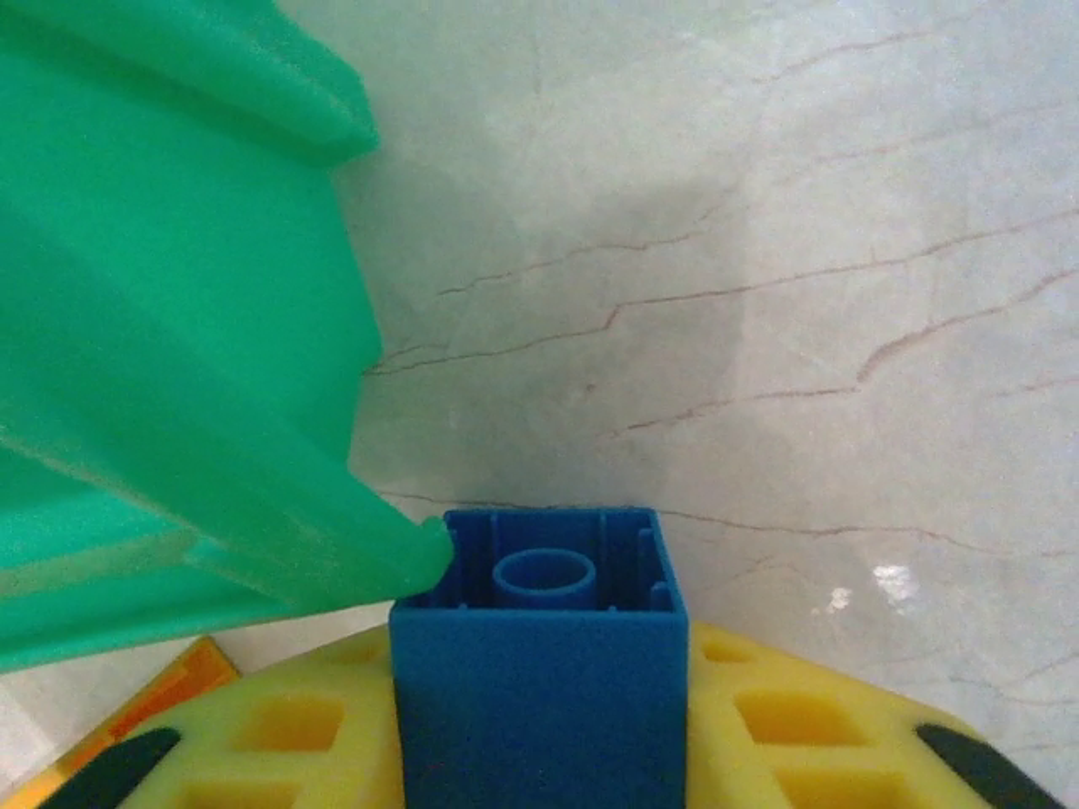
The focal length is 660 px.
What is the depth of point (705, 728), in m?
0.06
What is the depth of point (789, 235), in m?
0.09
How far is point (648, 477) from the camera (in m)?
0.10
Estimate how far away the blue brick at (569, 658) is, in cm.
6.7
